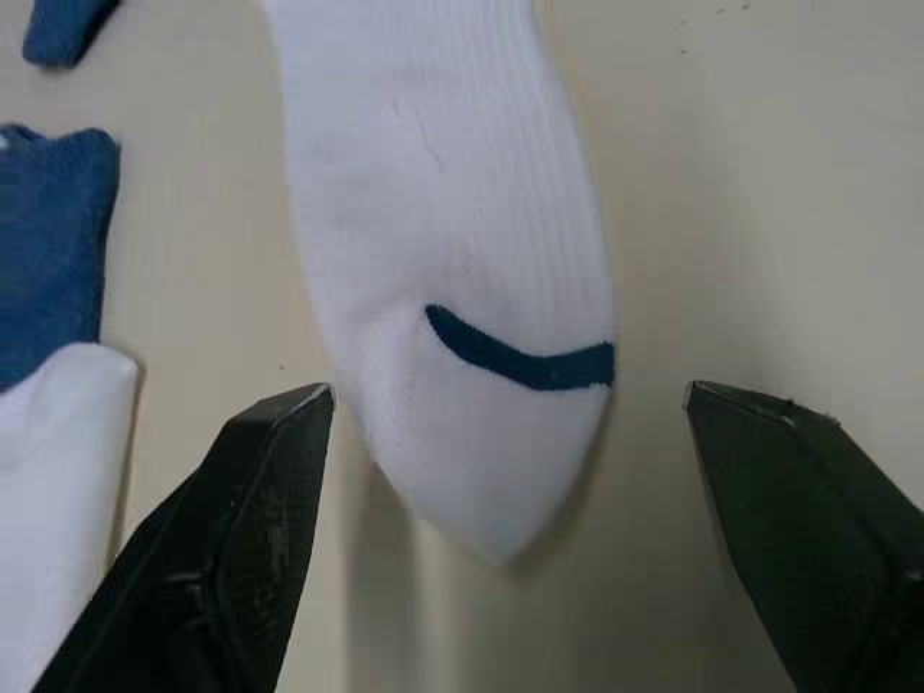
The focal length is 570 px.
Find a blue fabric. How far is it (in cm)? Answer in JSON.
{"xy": [588, 367], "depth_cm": 10.4}
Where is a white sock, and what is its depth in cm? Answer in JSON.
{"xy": [65, 417], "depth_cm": 16.3}
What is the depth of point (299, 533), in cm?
8.1
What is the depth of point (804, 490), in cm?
6.8
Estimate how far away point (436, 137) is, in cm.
13.7
